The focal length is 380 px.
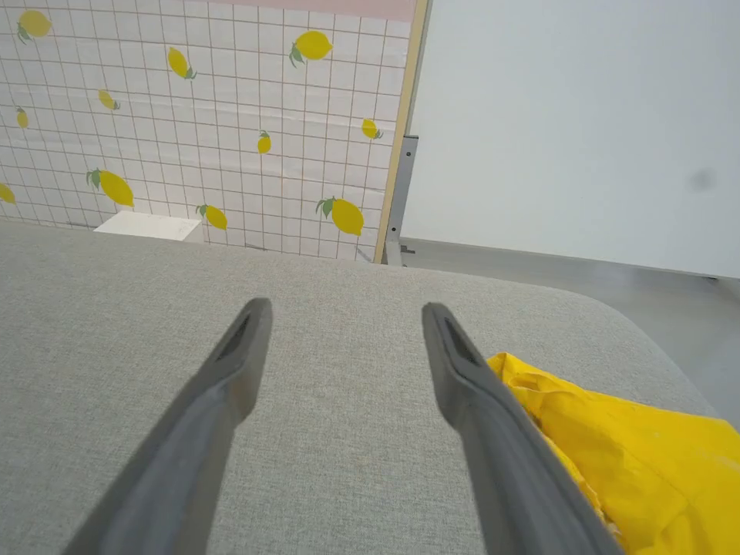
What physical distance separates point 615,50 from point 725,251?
0.701m

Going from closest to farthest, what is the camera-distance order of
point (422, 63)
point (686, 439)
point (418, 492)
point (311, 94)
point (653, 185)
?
1. point (418, 492)
2. point (686, 439)
3. point (311, 94)
4. point (422, 63)
5. point (653, 185)

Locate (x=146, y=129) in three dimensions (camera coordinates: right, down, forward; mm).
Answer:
(-507, -340, 825)

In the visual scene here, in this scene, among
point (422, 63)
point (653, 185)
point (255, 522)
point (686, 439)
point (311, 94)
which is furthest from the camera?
point (653, 185)

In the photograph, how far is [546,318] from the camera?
0.421m

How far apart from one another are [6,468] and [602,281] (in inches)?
53.64

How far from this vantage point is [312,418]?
0.259m

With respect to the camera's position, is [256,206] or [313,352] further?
[256,206]

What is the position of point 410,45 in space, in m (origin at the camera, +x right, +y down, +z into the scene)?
(0.079, -0.447, 0.744)

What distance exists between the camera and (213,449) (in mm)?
66

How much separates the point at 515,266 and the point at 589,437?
103.0 centimetres

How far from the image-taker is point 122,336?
293 mm

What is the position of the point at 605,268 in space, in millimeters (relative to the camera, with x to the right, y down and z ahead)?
(734, -27, 1260)

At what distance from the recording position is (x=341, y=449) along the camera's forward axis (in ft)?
0.801

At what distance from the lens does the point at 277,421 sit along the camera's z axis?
9.98 inches

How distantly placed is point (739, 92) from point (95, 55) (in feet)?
4.752

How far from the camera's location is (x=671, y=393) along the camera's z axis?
0.359 meters

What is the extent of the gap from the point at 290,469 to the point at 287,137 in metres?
0.757

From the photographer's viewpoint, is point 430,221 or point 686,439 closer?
point 686,439

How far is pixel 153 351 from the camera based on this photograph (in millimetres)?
286

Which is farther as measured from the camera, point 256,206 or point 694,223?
point 694,223

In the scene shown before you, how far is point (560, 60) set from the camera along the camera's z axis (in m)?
0.890

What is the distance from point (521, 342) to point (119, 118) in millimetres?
935
